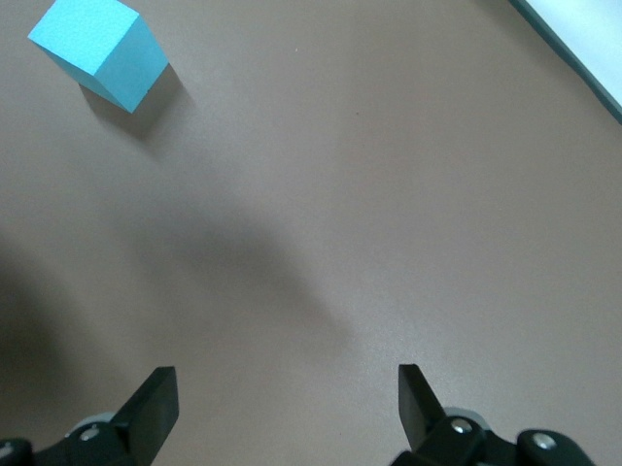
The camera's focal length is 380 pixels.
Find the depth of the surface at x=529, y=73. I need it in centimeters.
33.6 centimeters
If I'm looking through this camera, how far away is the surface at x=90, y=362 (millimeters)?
294 millimeters
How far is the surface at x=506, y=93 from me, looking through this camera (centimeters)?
33.3 centimeters
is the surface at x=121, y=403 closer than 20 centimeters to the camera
no
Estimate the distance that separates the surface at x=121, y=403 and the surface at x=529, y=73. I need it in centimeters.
44.4 centimeters
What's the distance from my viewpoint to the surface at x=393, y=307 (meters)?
0.303 meters
